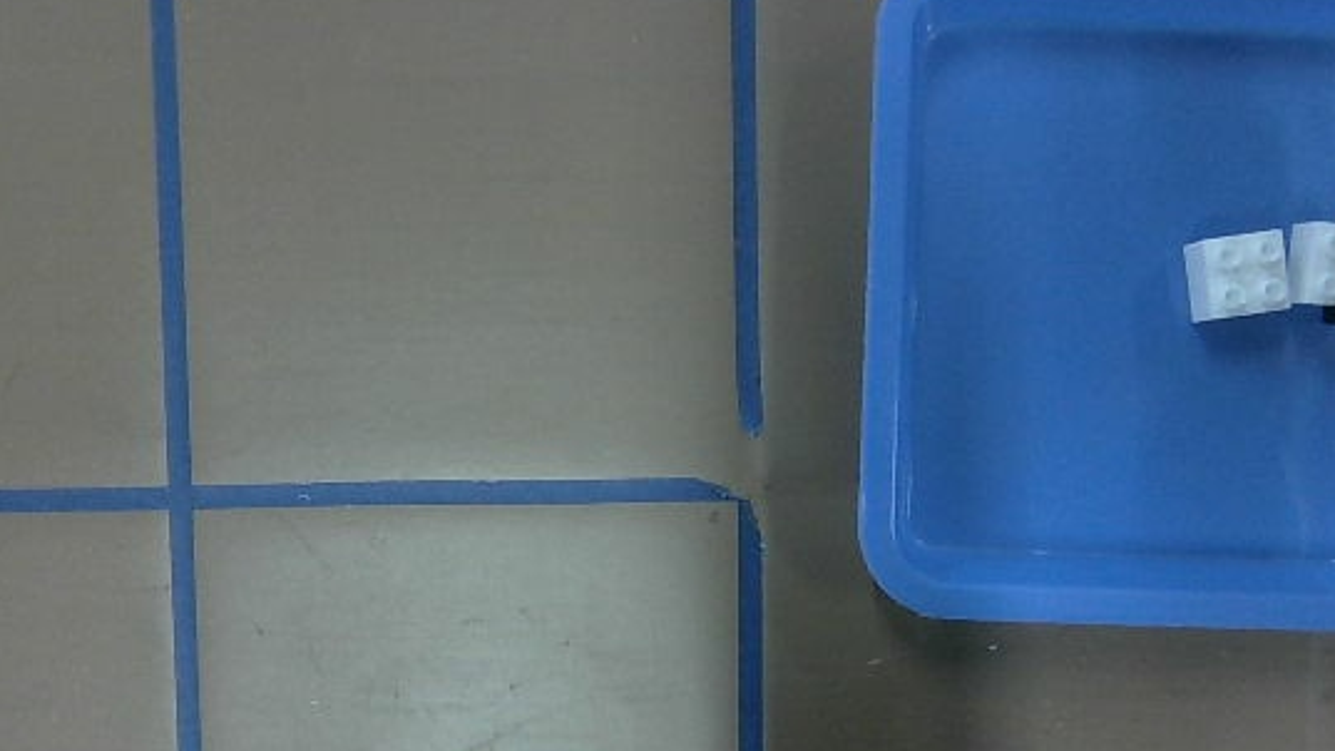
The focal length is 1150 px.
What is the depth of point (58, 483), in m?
0.490
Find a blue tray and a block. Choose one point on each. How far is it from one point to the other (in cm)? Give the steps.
Blue tray: pixel (1082, 453), depth ≈ 48.5 cm
Block: pixel (1239, 277), depth ≈ 45.9 cm
Offset across the image ≈ 8.9 cm
Depth offset = 48.5 − 45.9 = 2.6 cm
Total distance = √(offset across the image² + depth offset²) = √(8.9² + 2.6²) = 9.3 cm
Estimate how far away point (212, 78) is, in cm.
48.1
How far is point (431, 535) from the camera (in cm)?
48.9
